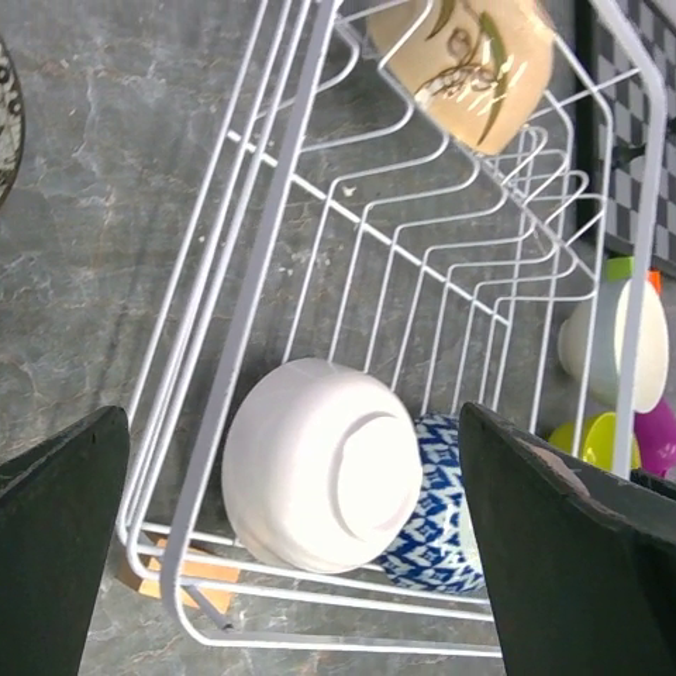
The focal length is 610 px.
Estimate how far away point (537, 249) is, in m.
0.544
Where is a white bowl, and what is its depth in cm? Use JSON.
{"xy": [320, 454], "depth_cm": 27.2}
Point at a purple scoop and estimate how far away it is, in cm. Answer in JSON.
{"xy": [659, 433], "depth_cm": 63.7}
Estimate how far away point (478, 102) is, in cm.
32.1
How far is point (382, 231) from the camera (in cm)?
41.2
